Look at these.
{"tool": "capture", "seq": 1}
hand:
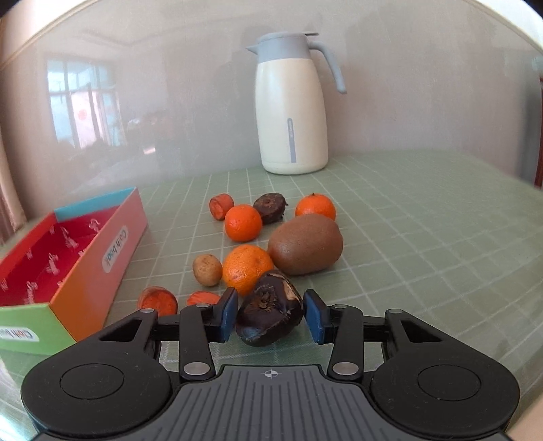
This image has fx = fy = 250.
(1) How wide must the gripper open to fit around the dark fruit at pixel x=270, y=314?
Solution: 4 centimeters
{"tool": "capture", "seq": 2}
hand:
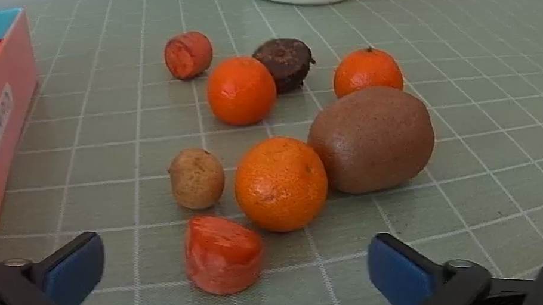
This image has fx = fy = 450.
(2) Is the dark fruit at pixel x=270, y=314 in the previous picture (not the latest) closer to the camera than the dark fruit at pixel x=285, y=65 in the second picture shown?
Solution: yes
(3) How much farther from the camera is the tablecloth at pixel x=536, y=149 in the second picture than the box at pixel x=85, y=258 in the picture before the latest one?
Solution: 6 centimeters
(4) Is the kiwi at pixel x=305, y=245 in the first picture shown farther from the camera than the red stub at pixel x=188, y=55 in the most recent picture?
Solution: no
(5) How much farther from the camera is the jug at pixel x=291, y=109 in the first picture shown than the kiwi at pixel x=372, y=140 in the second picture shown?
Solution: 19 centimeters
